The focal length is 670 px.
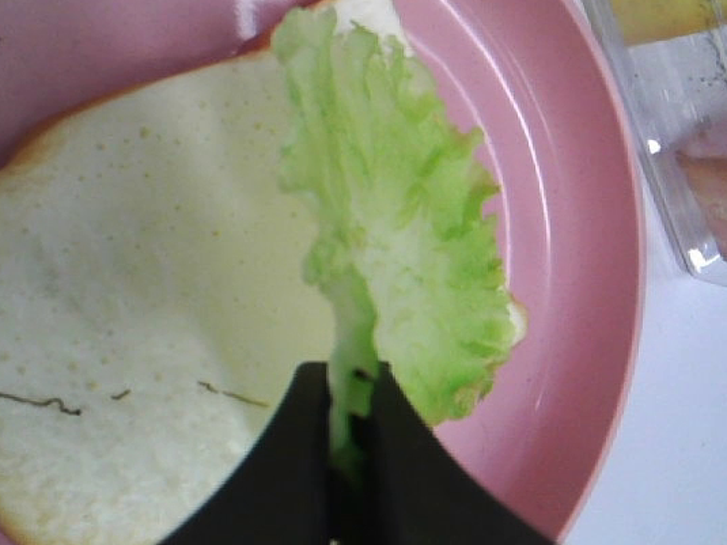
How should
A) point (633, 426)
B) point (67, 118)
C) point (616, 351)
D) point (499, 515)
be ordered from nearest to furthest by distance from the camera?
1. point (499, 515)
2. point (67, 118)
3. point (616, 351)
4. point (633, 426)

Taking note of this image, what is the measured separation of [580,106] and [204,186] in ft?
0.368

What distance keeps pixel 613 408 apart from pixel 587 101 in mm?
88

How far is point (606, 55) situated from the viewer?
0.227 meters

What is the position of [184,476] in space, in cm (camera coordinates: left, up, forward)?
(3.9, -4.5, 15.0)

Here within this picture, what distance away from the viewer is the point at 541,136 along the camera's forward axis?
20.0 cm

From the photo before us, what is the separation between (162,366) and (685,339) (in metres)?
0.204

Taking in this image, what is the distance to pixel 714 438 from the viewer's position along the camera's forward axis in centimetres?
27.7

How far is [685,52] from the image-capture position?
0.662 ft

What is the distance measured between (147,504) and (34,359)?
41mm

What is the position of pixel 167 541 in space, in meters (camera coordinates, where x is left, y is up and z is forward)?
(0.020, -0.027, 0.068)

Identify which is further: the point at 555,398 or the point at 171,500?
the point at 555,398

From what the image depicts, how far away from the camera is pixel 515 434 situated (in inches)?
8.24

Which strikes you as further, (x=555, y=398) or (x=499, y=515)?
(x=555, y=398)

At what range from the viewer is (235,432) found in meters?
0.153

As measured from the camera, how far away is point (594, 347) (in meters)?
0.206

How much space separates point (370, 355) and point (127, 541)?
7.6cm

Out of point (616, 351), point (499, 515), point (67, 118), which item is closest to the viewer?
point (499, 515)

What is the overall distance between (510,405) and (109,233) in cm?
13.3

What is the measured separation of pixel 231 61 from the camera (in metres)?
0.146

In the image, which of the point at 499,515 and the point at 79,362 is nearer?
the point at 499,515

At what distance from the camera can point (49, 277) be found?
131 millimetres

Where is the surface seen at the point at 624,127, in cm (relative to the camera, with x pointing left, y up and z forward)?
(-7.4, 4.1, 19.1)
